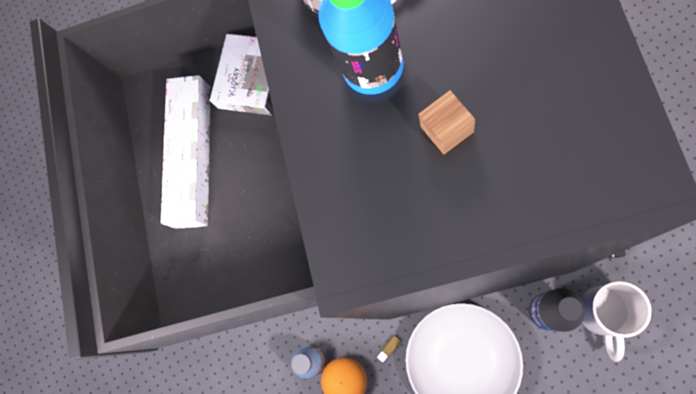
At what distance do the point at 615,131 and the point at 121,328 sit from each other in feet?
1.683

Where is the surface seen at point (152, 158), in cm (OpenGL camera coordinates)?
(-25.0, 5.0, -73.5)

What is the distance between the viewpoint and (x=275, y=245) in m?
0.681

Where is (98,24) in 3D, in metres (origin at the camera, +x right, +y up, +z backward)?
(-0.281, 0.195, -0.650)

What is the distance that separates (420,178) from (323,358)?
548mm

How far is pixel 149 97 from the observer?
755 millimetres

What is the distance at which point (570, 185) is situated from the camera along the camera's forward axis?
47.4 cm

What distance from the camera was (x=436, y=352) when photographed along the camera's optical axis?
3.135ft

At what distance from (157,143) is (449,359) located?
1.880 ft

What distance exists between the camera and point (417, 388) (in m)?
0.915

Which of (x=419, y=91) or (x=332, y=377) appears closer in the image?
(x=419, y=91)

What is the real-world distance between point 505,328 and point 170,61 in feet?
2.090

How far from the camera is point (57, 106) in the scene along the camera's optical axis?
0.617 metres

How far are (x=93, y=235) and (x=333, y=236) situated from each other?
0.273 m

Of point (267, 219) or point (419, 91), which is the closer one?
point (419, 91)

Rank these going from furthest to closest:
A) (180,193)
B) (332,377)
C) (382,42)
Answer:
(332,377) > (180,193) > (382,42)

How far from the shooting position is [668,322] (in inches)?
35.69

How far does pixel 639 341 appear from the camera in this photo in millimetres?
908

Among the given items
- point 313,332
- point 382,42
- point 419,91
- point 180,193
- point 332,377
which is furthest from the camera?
point 313,332

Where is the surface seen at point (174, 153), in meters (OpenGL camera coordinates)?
(-0.208, 0.052, -0.689)

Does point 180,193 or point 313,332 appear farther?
point 313,332

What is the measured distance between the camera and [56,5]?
4.118ft

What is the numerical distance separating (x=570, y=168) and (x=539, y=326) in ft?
1.649
